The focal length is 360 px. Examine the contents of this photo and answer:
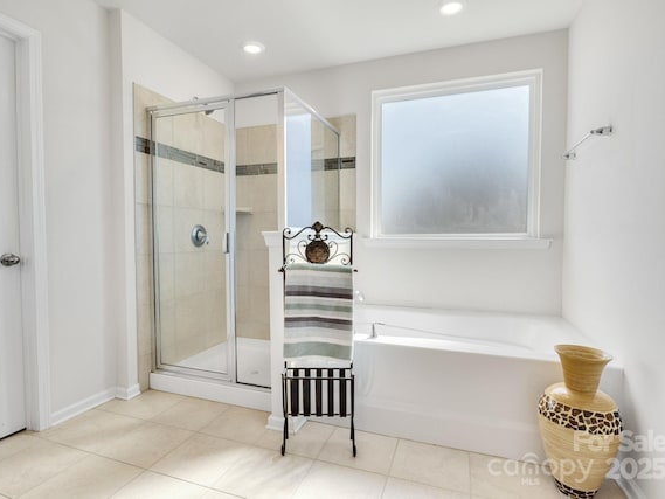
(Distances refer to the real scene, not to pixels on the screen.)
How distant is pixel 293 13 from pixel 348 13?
35cm

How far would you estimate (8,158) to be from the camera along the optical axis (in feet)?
5.88

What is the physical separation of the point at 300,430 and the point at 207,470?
526 mm

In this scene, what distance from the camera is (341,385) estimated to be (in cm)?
185

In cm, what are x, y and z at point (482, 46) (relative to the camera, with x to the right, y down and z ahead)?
(109, -149, 266)

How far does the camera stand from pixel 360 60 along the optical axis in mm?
2899

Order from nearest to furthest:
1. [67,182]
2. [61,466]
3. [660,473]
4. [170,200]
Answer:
[660,473], [61,466], [67,182], [170,200]

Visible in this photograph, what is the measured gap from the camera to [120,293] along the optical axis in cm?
230

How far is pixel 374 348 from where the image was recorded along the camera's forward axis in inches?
75.9

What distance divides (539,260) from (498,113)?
1.13 metres

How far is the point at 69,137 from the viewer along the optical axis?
202 cm

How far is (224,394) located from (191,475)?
702 mm

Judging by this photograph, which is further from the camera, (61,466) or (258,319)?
(258,319)

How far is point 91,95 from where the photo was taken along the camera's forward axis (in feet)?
7.05

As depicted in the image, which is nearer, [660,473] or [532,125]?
[660,473]

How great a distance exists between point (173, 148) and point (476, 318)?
2466mm

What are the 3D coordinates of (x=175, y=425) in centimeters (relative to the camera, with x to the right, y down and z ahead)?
(-89, 99, 199)

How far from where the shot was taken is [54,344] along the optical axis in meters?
1.95

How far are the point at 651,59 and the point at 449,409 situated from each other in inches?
68.4

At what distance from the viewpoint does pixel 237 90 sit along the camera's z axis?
3355 millimetres

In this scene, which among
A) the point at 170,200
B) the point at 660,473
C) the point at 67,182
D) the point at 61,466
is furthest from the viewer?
the point at 170,200

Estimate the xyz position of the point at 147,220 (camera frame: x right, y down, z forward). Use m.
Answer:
(-1.29, -0.20, 2.46)

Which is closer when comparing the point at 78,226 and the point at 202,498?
the point at 202,498
